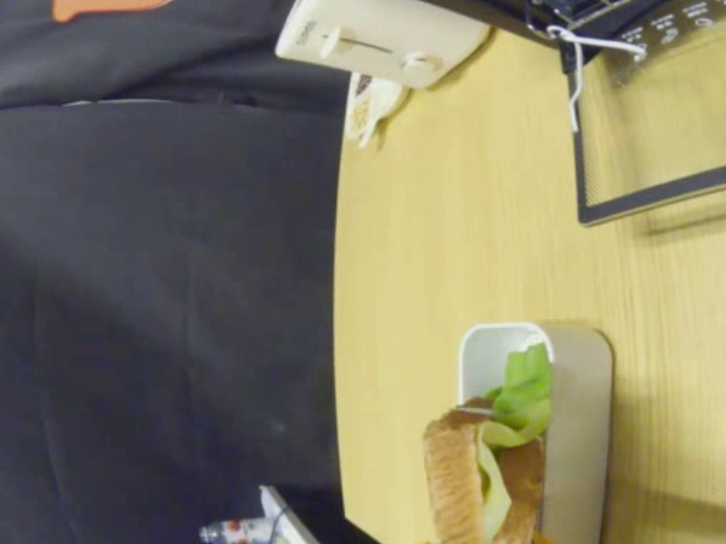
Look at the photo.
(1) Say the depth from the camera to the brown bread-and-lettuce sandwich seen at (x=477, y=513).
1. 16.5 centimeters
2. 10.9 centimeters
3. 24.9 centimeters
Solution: 2
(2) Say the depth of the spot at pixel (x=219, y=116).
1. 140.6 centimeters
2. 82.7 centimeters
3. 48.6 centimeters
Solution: 2
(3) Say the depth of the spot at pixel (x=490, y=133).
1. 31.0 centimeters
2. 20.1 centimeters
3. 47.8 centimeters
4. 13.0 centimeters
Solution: 1
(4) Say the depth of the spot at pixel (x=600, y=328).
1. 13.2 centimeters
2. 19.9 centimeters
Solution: 2
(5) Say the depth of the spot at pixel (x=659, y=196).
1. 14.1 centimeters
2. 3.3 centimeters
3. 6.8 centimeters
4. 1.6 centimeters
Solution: 1
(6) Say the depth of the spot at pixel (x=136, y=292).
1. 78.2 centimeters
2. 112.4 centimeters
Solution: 1
